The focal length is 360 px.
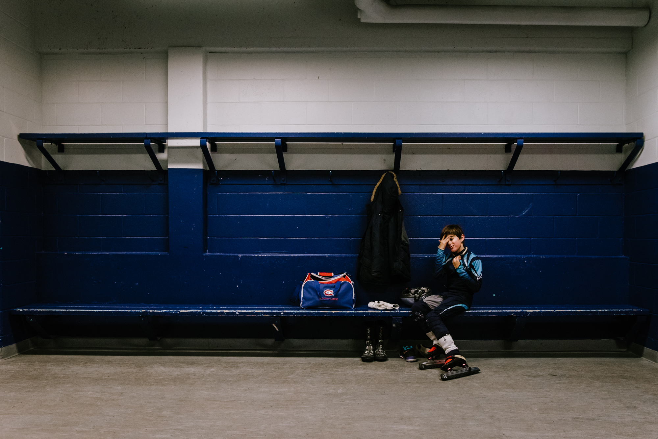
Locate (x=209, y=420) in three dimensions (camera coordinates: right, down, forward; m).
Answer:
(-0.74, 1.25, 2.25)

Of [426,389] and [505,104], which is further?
[505,104]

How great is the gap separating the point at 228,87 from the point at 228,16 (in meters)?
0.69

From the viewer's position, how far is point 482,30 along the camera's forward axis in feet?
12.0

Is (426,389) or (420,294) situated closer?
(426,389)

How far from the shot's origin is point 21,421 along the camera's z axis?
226 cm

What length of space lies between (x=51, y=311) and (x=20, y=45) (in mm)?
2611

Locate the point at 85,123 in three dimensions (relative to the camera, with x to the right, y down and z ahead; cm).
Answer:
(-255, -100, 380)

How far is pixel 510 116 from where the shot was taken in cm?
371

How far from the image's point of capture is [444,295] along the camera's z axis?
3.30 m

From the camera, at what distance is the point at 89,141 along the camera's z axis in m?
3.67

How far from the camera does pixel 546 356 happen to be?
342 centimetres

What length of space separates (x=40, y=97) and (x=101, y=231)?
5.12 feet

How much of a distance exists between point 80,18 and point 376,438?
184 inches

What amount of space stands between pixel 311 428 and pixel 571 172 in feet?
11.3

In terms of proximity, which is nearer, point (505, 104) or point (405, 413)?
point (405, 413)

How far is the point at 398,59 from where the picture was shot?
147 inches

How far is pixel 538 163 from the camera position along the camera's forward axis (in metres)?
3.68

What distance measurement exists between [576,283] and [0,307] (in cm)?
545

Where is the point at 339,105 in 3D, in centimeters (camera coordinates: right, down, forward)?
(11, -117, 374)

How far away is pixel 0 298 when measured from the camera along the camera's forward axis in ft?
10.9
